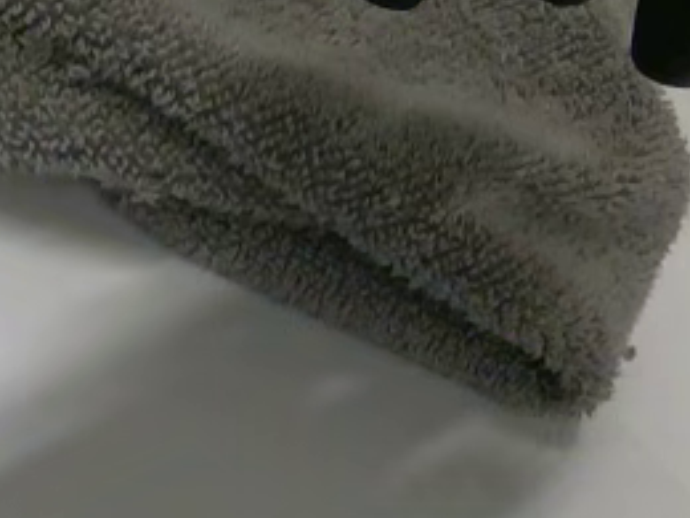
In this image, which is closer: the spot at [614, 391] or the spot at [118, 325]?
the spot at [118, 325]
For this image, determine the depth of the spot at [144, 200]. Measure in millimetres.
roughly 231mm
What's the z-distance of the spot at [516, 476] from the camera? Measure in millimetres.
roughly 229mm
Give me the depth of the spot at [611, 506]. Measure in millimetres.
roughly 236mm
Find the depth of the spot at [298, 482]. Measure in millimetres.
roughly 207mm
distance camera the spot at [110, 306]
Measure in millimetres.
roughly 218mm
